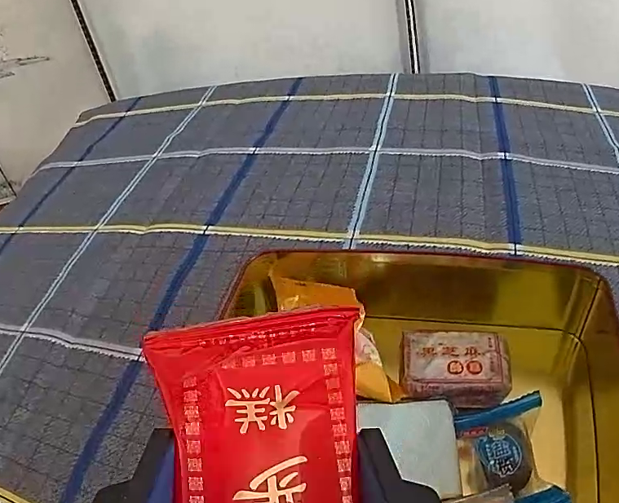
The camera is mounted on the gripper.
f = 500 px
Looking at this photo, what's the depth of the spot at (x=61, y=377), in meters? Estimated at 0.272 m.
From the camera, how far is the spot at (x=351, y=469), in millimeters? The camera is 106 mm from the spot at (x=351, y=469).
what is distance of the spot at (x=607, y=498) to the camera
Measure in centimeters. 16.4 cm from the camera.
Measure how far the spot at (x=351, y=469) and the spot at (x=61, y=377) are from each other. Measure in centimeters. Somewhere around 23.2 cm.
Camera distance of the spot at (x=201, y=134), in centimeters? Somewhere near 48.3 cm.
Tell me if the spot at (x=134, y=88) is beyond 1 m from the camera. No
